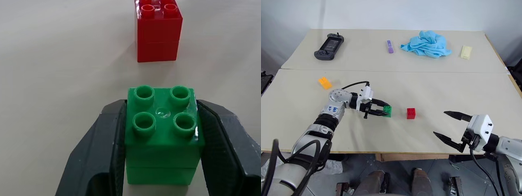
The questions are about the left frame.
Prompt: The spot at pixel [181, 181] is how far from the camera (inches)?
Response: About 4.1 inches.

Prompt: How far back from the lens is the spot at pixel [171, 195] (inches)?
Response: About 4.1 inches.

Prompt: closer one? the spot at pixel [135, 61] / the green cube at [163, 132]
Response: The green cube at [163, 132].

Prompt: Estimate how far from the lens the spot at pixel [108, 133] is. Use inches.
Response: About 2.7 inches.

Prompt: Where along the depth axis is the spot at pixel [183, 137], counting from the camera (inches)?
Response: About 3.1 inches.

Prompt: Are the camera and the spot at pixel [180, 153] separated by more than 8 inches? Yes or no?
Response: No.

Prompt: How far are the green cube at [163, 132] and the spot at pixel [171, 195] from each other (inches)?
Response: About 1.6 inches.

